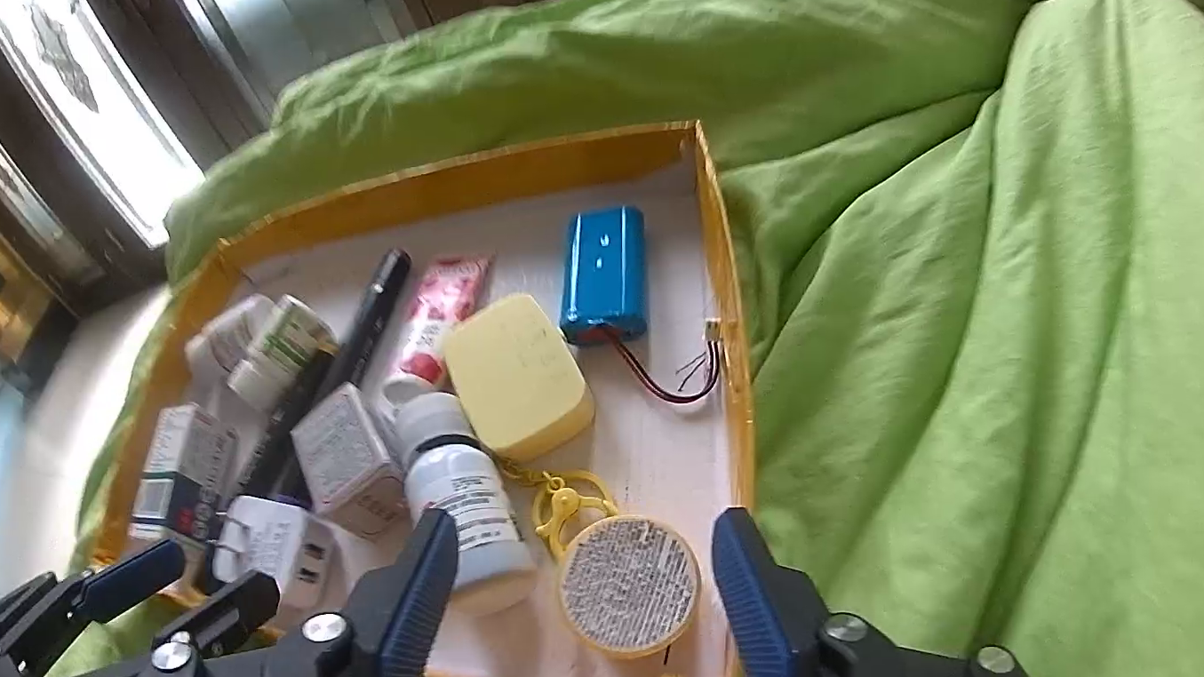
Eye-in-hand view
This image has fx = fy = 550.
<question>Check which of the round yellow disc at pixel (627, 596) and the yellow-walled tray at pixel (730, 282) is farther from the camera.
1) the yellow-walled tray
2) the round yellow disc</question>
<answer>1</answer>
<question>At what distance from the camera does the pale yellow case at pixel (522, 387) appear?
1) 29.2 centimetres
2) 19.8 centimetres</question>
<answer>2</answer>
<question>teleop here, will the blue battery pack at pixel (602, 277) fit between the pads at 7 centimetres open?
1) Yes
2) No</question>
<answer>1</answer>
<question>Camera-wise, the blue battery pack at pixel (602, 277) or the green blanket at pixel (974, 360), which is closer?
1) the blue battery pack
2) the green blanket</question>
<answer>2</answer>
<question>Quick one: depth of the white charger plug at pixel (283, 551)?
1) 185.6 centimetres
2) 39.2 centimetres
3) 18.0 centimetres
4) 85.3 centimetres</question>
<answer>3</answer>
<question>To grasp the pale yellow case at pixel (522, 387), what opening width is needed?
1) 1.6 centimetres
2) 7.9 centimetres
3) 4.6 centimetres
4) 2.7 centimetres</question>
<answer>3</answer>
